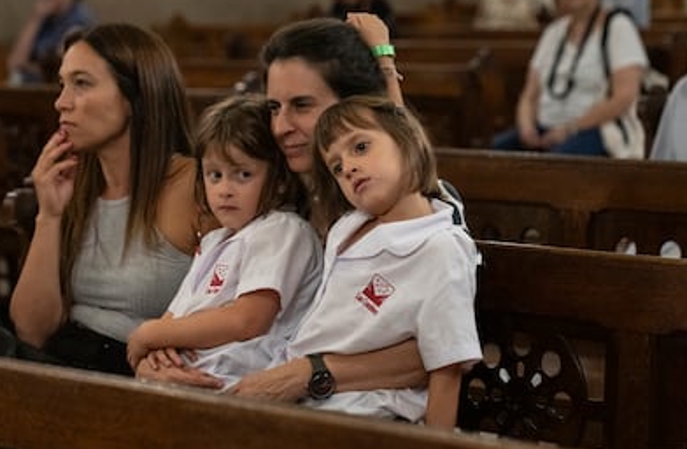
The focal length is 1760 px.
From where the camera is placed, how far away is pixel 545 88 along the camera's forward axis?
7163 millimetres

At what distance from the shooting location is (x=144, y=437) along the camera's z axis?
2330mm

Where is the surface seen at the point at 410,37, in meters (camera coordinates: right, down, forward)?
(0.43, -1.18, 11.14)

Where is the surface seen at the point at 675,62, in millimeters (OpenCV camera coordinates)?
(1445, -706, 7694)

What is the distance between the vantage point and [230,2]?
46.5 feet

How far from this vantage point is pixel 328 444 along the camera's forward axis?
2.15 m

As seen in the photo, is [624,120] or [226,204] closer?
[226,204]

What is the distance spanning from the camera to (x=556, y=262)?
10.5ft

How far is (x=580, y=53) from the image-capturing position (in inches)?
278

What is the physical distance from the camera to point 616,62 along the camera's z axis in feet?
22.8

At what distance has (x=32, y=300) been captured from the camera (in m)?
3.66

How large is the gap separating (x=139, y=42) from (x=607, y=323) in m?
1.21

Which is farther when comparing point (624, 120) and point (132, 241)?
point (624, 120)

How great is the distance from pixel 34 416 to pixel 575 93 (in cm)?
490

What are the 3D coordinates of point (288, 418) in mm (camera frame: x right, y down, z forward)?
(-68, 239, 2179)

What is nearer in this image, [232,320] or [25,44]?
[232,320]

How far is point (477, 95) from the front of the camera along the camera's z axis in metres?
7.06

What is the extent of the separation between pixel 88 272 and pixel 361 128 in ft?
3.28

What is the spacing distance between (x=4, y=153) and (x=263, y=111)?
2707 millimetres

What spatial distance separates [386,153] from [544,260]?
0.44 metres

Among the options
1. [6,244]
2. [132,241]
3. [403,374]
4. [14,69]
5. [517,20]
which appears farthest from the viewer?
[517,20]

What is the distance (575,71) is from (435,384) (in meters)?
4.29

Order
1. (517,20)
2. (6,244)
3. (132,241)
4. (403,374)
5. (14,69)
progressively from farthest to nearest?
(517,20)
(14,69)
(6,244)
(132,241)
(403,374)
